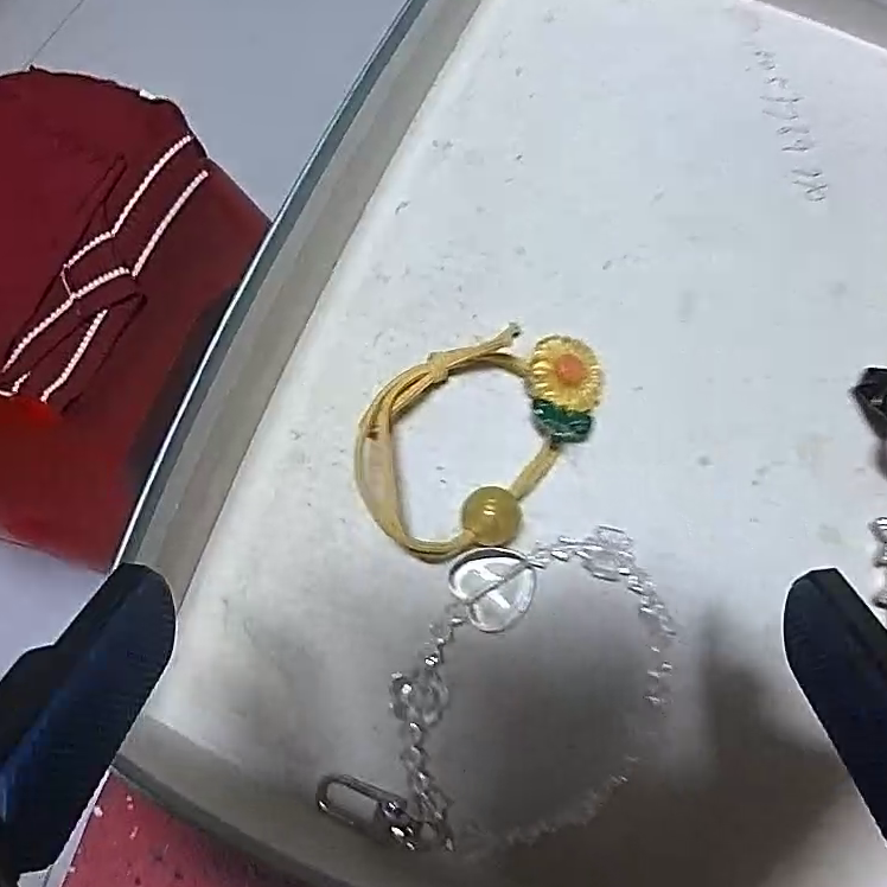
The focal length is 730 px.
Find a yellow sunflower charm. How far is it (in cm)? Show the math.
Location: (562, 371)
Opposite edges: (565, 336), (565, 442)
Size in the image = 442 − 336 = 106 px
Real size ≈ 2.6 cm
Distance = focal length × real size / size in the image = 730 × 2.6 / 106 = 17.9 cm
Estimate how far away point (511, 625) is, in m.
0.161
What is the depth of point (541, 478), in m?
0.172
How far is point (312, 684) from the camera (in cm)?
15.9
